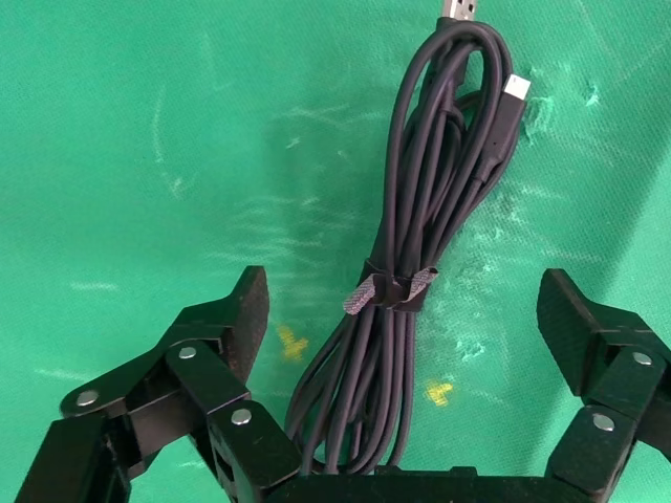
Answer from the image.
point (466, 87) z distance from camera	16 centimetres
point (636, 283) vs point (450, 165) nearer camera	Point (450, 165)
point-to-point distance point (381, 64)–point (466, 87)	3 centimetres
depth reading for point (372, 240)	19 centimetres
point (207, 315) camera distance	13 centimetres
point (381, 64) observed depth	17 centimetres
